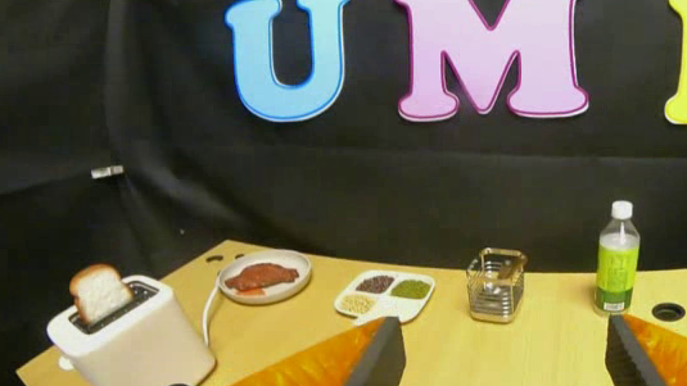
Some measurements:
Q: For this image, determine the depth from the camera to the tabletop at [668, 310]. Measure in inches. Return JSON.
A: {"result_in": 18.9}
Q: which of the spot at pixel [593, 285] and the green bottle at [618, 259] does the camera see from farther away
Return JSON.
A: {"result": "spot at pixel [593, 285]"}
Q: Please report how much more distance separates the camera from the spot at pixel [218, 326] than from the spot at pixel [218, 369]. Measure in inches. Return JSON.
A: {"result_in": 4.9}
